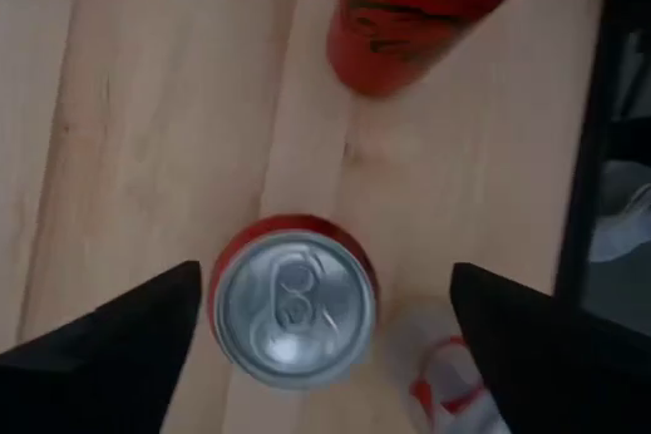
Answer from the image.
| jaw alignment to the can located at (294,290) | left 1.0 cm, down 1.7 cm |
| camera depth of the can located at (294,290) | 13.8 cm |
